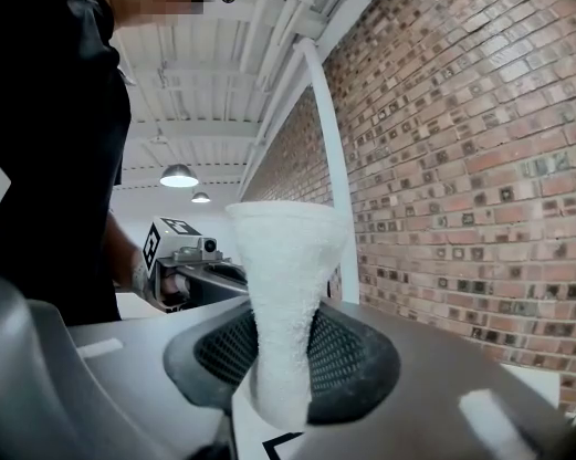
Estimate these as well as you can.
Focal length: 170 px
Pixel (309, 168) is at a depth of 139 centimetres.
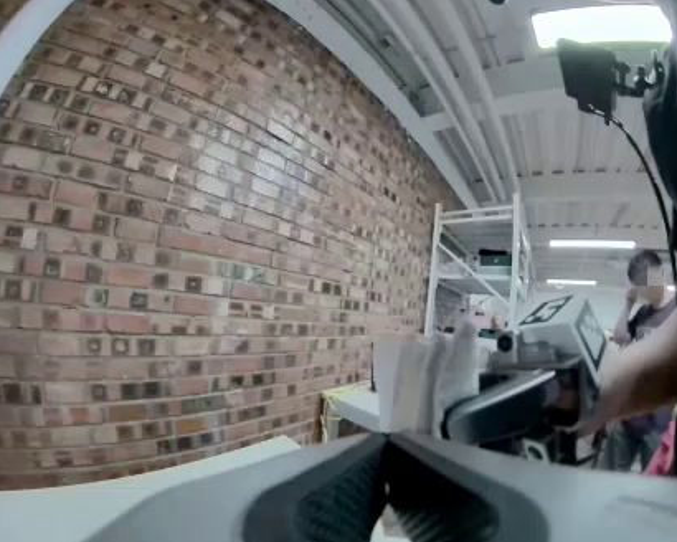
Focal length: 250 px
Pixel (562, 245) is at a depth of 286 centimetres.
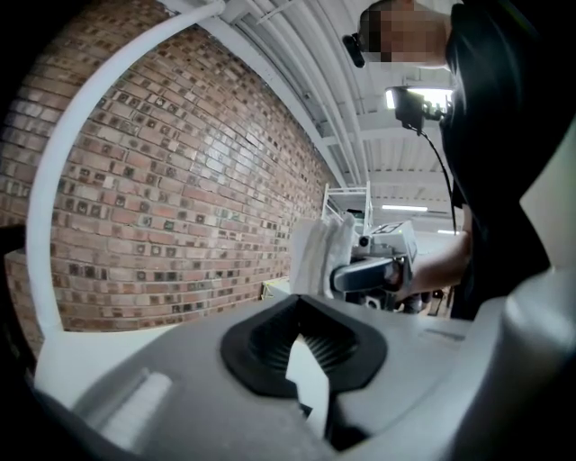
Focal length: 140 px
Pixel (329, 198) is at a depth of 225 centimetres.
